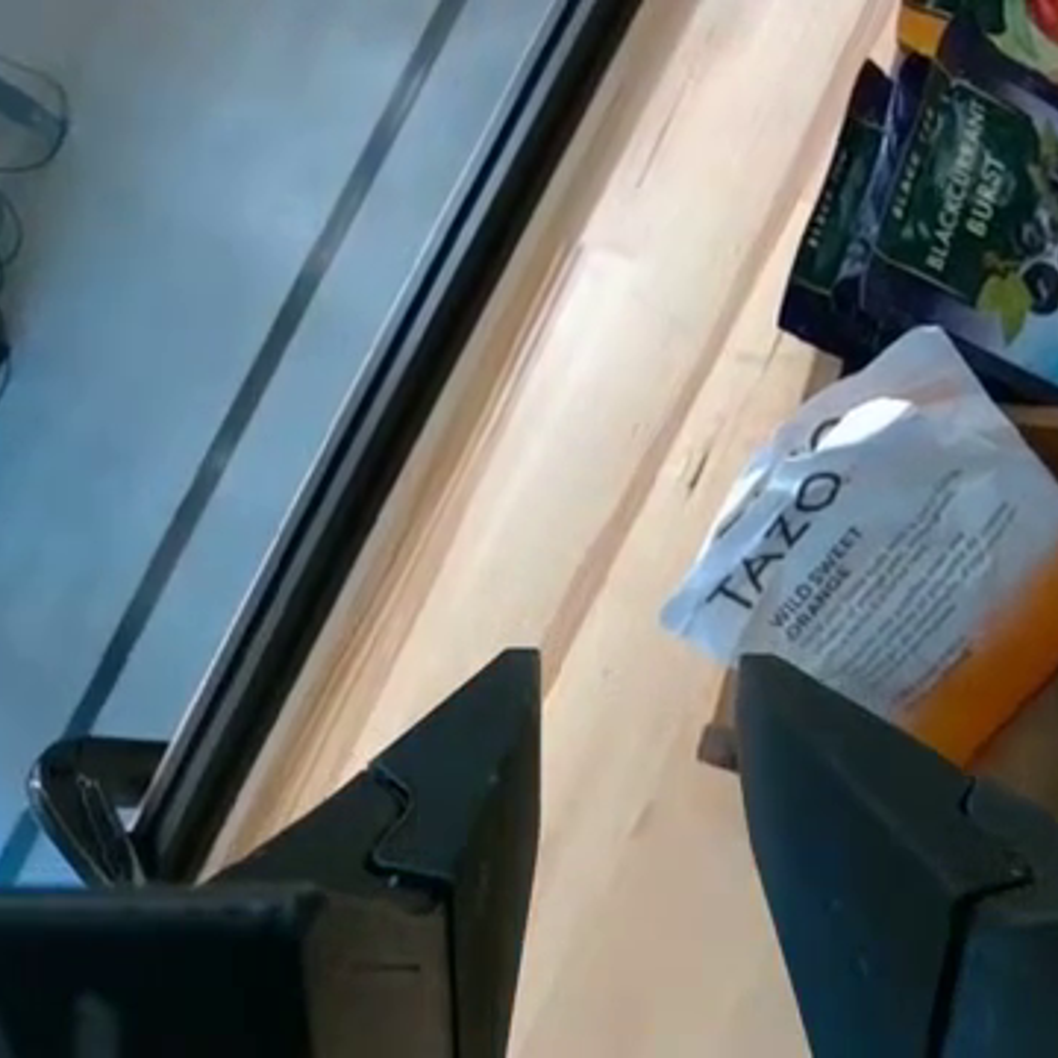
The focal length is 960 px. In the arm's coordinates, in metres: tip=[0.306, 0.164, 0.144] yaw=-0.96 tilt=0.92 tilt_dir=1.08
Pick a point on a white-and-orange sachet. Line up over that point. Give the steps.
White-and-orange sachet: pixel (897, 574)
Going straight down, the gripper lands at: (928, 841)
Error right in the image ≈ 0.013 m, ignoring height (the point only appears left of the landing spot because of the viewpoint)
Error up in the image ≈ 0.045 m
Image right, in the arm's axes = (cos(yaw), sin(yaw)) = (cos(-0.96), sin(-0.96)) = (0.574, -0.819)
Image up, in the arm's axes = (-sin(yaw), cos(yaw)) = (0.819, 0.574)
Move = error right * image right + error up * image up = 0.013 * (0.574, -0.819) + 0.045 * (0.819, 0.574) = (0.044, 0.015) m
Goal = tip + move = (0.306, 0.164) + (0.044, 0.015) = (0.350, 0.179) m
Length of the move = sqrt(0.044^2 + 0.015^2) = 0.046 m
Lined up to begin with (within 0.02 m)? 0.046 >= 0.02, so no
